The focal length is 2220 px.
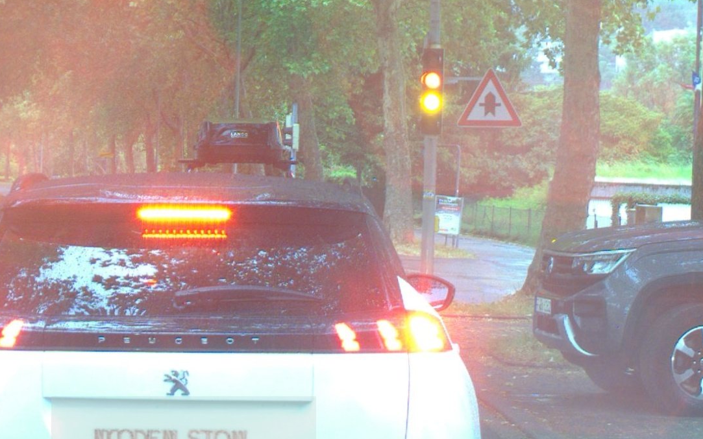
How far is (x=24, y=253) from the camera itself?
20.0 feet

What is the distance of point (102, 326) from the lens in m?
5.99

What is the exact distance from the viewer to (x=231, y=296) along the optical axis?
6.00 meters

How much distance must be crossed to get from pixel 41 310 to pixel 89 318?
0.45 feet

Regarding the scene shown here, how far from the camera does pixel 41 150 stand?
236 inches

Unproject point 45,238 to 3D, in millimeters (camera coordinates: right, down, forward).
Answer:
(-846, 54, 6131)

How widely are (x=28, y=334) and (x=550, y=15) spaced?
4127 cm

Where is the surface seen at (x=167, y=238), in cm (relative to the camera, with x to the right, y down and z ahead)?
(-49, 5, 597)

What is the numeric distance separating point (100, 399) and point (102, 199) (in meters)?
0.54

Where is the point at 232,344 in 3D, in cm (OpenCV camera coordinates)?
(-32, 33, 599)

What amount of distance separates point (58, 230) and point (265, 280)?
1.91 feet

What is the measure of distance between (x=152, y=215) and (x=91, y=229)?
0.18m

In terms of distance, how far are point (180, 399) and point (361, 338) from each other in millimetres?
513

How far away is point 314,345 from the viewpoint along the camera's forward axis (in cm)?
606

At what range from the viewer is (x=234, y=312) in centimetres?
601

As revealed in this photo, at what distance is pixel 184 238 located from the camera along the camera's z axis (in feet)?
19.6

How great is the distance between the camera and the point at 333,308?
611 centimetres

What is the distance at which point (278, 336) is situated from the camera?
597 cm
